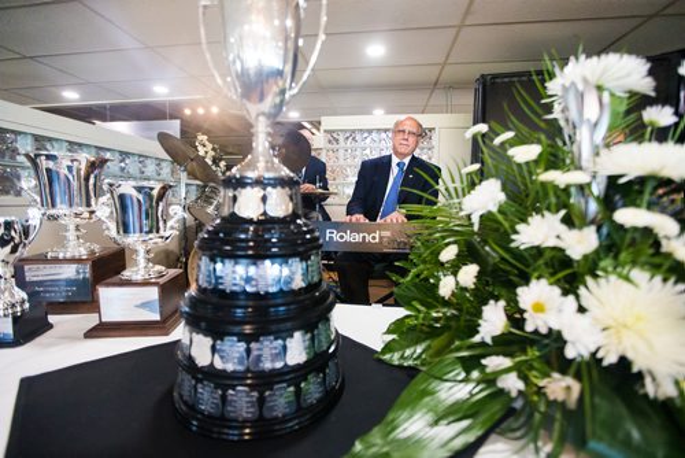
Q1. the depth at the white chrysanthemum located at (x=604, y=74) in centimetres?
A1. 43.1

Q2. Estimate how far from the lens the trophy bowl located at (x=69, y=196) is. In centimetres, please.
A2. 91.4

Q3. Range to the trophy on wooden base located at (x=74, y=254) in centimetres?
A3. 91.4

Q4. Does the man in dark suit located at (x=385, y=202) or point (x=248, y=67) sit farther from the camera?
A4. man in dark suit located at (x=385, y=202)

Q5. Which is farther away in this picture, point (x=300, y=251) or point (x=148, y=325)?
A5. point (x=148, y=325)

Q6. How far from the camera would you say point (x=267, y=66) is in centimetres?
A6. 54.7

Q7. Determine the distance from point (x=267, y=66) to the trophy bowl located at (x=69, y=196). In centimetres, please.
A7. 68.2

